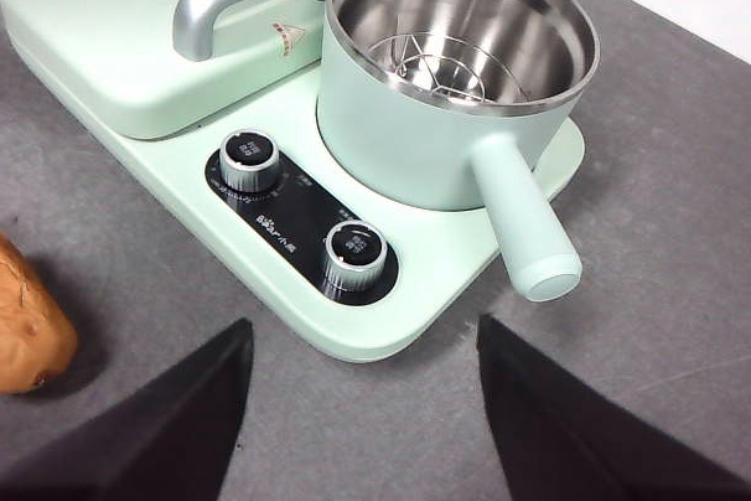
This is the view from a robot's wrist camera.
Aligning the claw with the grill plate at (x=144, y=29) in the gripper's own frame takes 13.7 cm to the left and 4.6 cm up.
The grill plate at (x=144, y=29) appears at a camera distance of 34.8 cm.
